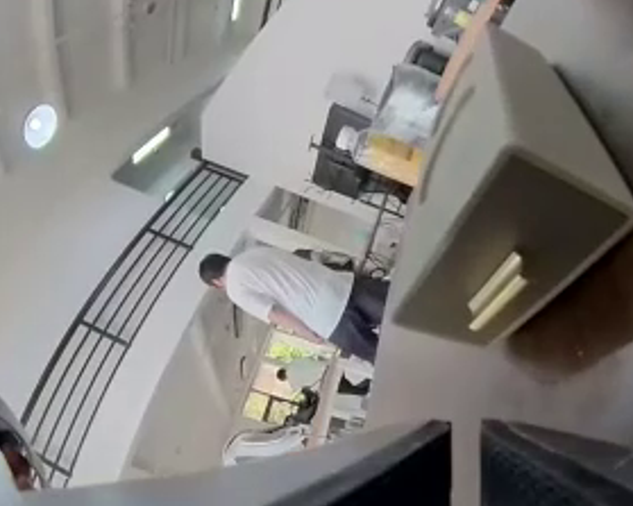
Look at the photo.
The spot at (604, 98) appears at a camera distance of 0.140 meters.
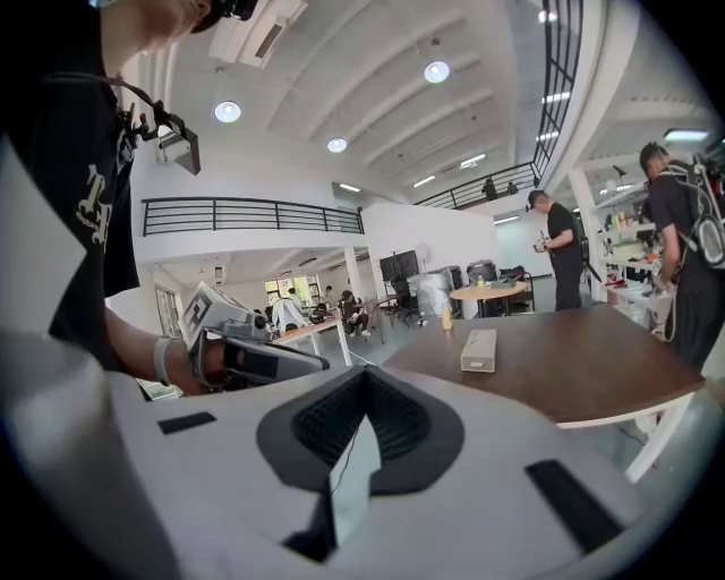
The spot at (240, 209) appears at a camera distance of 3.182 meters.
